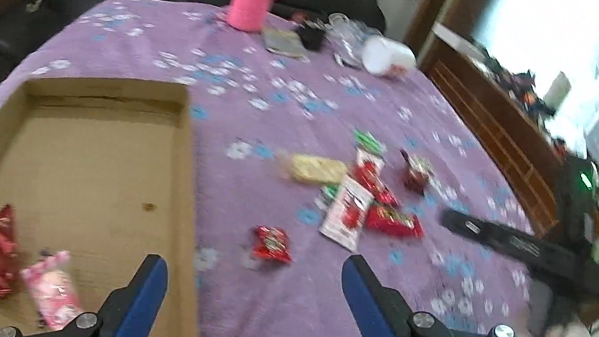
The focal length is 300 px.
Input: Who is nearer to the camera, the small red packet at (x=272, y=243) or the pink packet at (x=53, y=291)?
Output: the pink packet
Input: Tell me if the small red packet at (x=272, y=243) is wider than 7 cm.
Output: no
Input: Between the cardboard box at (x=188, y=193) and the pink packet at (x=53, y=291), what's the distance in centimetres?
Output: ~12.6 cm
